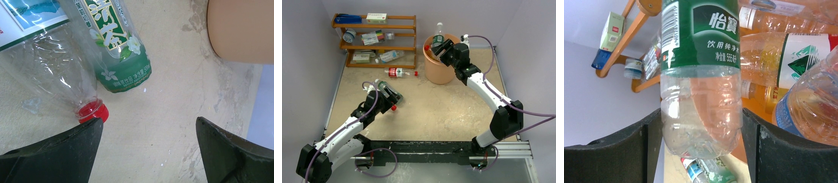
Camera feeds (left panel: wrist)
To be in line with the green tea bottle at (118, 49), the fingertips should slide 0.03 metres left.
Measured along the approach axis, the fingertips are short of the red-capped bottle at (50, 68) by 0.02 metres.
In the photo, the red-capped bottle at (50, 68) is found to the left of the gripper.
